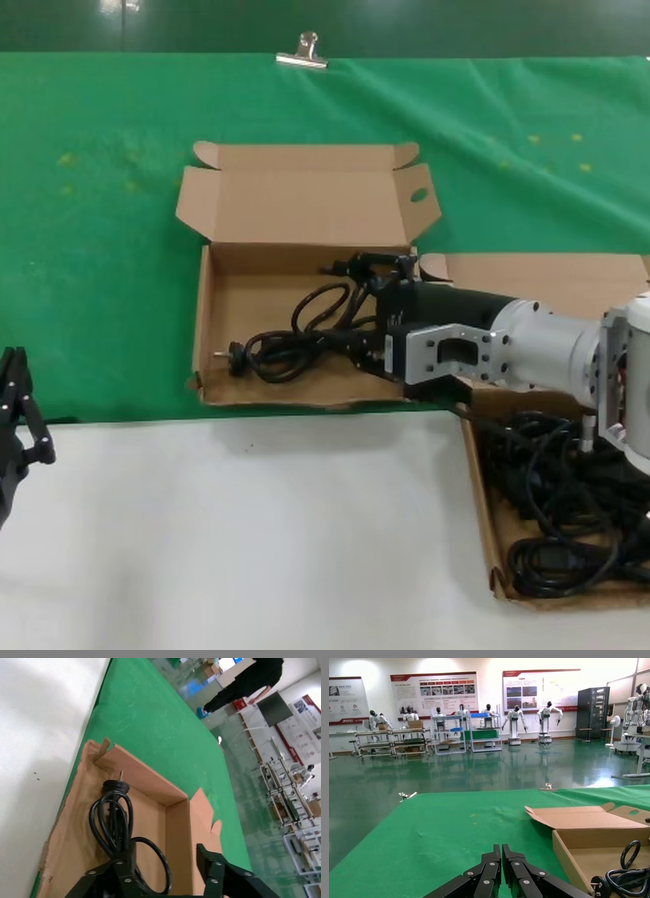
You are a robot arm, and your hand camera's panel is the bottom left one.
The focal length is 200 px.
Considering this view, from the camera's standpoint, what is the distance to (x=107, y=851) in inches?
9.20

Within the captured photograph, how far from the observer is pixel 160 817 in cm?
37.5

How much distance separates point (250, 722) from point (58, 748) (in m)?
7.315

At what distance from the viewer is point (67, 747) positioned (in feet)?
0.970

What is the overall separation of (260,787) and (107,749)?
5486mm

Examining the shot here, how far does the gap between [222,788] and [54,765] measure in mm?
584

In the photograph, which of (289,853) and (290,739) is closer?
(289,853)

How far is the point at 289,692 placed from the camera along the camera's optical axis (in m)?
6.215

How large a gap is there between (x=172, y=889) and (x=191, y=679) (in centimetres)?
464.0

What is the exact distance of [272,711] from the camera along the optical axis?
5.960 metres

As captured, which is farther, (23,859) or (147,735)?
(147,735)

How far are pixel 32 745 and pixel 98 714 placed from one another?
14.2cm

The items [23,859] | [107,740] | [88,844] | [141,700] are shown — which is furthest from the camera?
[141,700]

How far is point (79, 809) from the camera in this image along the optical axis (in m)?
0.251

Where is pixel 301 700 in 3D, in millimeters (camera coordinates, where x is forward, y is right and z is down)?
(5988, 4325, -2415)

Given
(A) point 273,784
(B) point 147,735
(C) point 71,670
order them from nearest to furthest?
(C) point 71,670
(B) point 147,735
(A) point 273,784

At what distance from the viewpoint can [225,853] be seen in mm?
526

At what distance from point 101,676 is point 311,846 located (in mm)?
5345

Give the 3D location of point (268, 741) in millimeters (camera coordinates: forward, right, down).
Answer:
(6190, 3383, -1179)

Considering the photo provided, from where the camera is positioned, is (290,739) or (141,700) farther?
(290,739)

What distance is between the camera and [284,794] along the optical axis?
5023 mm

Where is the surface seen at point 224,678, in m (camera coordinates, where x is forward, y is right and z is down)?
(5.584, 1.819, -2.876)

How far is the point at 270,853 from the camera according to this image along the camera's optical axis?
132.86 inches
